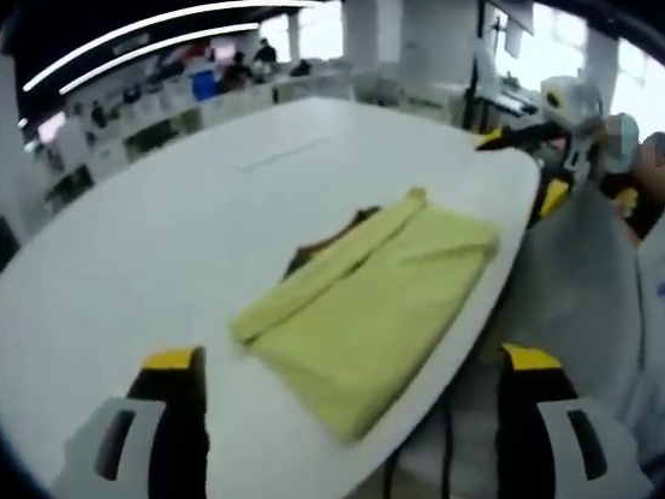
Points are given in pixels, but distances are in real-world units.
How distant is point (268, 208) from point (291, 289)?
0.658ft

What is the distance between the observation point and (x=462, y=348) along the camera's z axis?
235mm

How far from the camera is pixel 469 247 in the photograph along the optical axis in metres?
0.323

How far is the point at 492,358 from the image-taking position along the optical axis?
8.91 inches

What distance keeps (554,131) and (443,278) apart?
27.4 centimetres

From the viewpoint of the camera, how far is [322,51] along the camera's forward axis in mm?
3911

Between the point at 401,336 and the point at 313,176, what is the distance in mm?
388

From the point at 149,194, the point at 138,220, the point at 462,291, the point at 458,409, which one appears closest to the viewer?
the point at 458,409

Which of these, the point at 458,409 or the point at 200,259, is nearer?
the point at 458,409

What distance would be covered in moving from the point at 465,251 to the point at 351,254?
0.161 meters

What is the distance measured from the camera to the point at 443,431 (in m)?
0.178

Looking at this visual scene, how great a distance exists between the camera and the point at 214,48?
136.01 inches

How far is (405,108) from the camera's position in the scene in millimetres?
3638

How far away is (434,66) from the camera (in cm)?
345.3

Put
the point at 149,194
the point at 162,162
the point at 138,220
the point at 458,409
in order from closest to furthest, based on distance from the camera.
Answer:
the point at 458,409 → the point at 138,220 → the point at 149,194 → the point at 162,162

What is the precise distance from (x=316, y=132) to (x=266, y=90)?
1.983 metres

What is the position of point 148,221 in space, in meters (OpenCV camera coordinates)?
(-0.397, -0.056, 0.443)

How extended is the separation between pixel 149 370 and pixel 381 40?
4.649 meters

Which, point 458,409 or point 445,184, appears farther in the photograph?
point 445,184

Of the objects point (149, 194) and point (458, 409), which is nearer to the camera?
point (458, 409)

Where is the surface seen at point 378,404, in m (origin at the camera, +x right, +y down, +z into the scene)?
(0.038, 0.137, 0.193)

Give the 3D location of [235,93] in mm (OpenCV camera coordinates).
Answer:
(-949, -1464, 1968)

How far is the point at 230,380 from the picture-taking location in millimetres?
224
